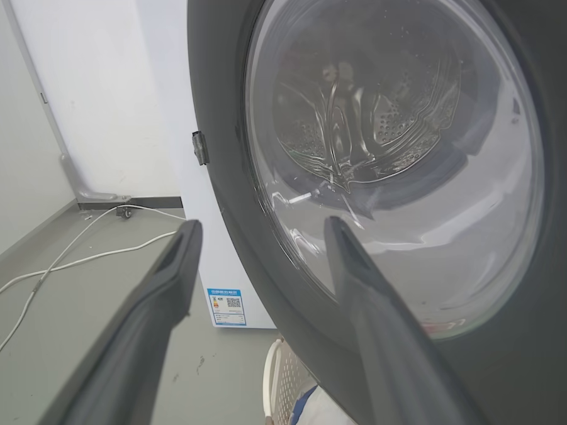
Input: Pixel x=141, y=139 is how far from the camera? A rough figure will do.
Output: Pixel x=141, y=139 lies at roughly 108 centimetres from the camera.
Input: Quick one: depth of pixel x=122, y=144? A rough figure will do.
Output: Looking through the camera, pixel x=122, y=144 is about 110 centimetres away.
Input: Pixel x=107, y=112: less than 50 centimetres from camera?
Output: no
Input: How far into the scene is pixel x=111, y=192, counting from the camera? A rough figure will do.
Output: In this image, the depth of pixel x=111, y=192 is roughly 121 centimetres.
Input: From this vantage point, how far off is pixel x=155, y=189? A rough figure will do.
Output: Relative to the camera, pixel x=155, y=189 sits at a depth of 120 centimetres.
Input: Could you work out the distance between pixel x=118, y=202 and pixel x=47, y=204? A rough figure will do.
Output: The distance separating pixel x=118, y=202 and pixel x=47, y=204 is roughly 23 centimetres.
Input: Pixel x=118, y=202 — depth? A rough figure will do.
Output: Looking through the camera, pixel x=118, y=202 is about 118 centimetres away.
